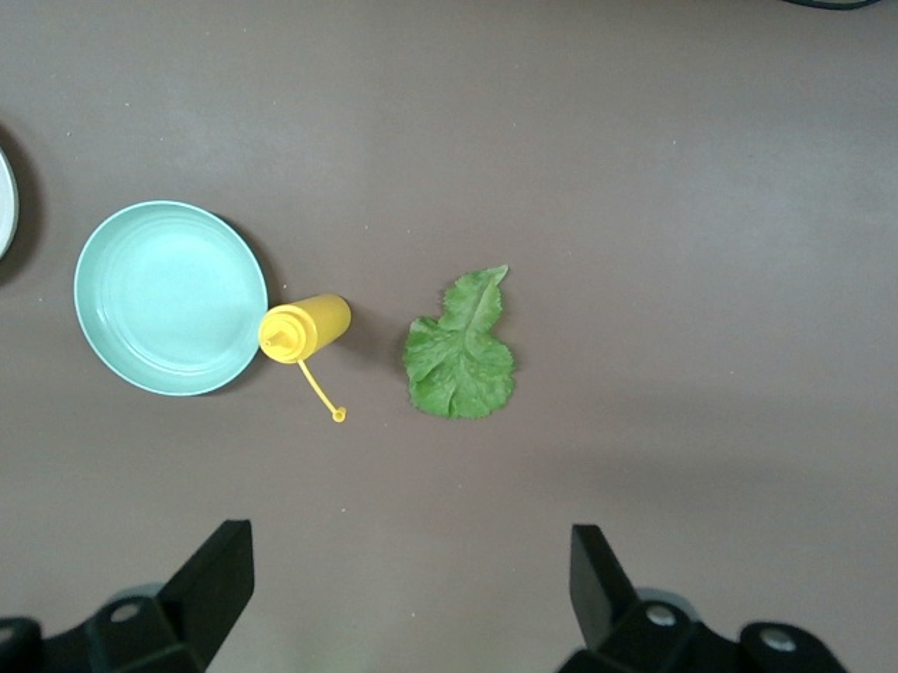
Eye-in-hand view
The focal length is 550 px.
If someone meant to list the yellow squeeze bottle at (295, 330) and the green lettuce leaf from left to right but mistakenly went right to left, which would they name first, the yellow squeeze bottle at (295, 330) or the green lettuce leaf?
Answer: The green lettuce leaf
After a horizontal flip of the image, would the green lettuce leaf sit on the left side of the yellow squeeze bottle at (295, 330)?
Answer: Yes
